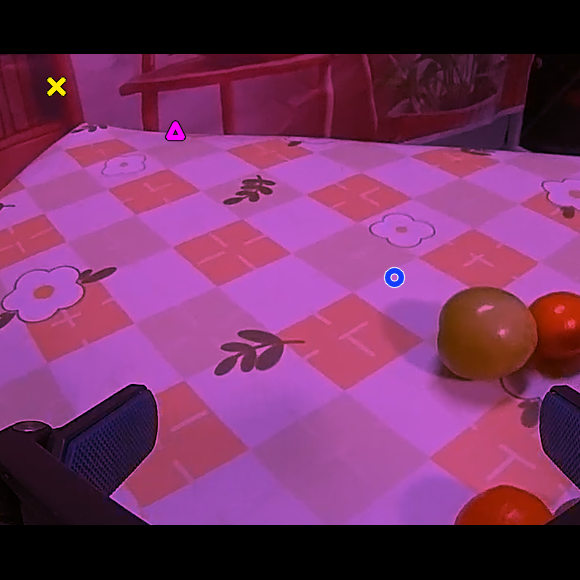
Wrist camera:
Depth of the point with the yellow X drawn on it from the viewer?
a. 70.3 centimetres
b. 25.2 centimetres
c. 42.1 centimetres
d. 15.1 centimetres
a
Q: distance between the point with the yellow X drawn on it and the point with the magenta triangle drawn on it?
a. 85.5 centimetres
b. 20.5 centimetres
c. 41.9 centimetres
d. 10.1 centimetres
b
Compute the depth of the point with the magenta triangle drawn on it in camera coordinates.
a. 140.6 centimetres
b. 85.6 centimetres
b
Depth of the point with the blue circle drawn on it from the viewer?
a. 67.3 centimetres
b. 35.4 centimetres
b
